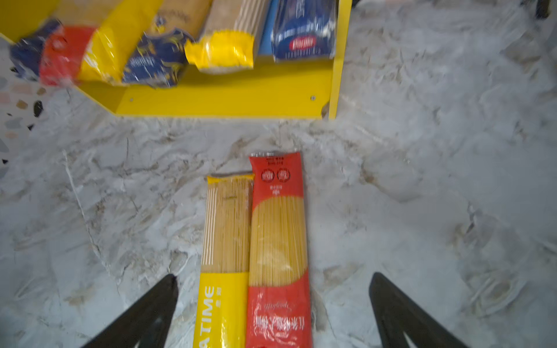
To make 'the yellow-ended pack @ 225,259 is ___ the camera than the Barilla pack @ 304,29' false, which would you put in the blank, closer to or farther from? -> Closer to.
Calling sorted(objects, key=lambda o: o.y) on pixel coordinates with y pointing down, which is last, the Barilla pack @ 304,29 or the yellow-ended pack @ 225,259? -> The yellow-ended pack.
